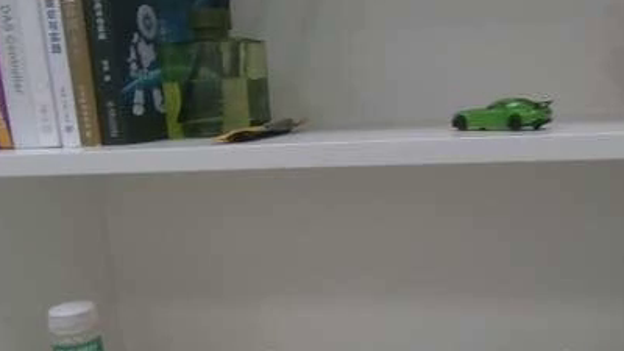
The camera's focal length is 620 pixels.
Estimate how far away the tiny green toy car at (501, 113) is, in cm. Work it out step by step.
True span ~ 7.8 cm
Edges: (454, 113), (551, 113)
Apparent span = 551 - 454 = 97 px
Depth = focal length * true span / apparent span = 620 * 7.8 / 97 = 49.9 cm
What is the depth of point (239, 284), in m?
0.747
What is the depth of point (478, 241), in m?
0.689
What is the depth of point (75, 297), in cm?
70.0
